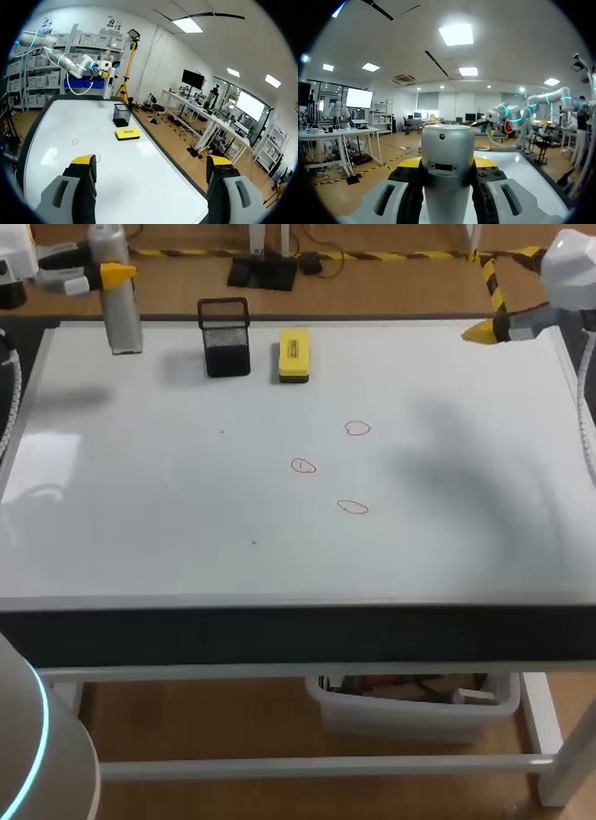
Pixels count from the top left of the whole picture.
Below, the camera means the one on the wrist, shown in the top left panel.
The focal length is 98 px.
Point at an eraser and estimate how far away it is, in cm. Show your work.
Position in the image: (128, 133)
Opposite edges: (115, 135), (141, 133)
Size in the image = √((141 − 115)² + (135 − 133)²) = 26 px
Real size ≈ 11.5 cm
Depth = focal length × real size ÷ size in the image = 98 × 11.5 ÷ 26 = 43.3 cm
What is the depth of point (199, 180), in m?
1.085
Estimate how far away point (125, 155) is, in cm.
33.5
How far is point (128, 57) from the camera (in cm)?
211.8
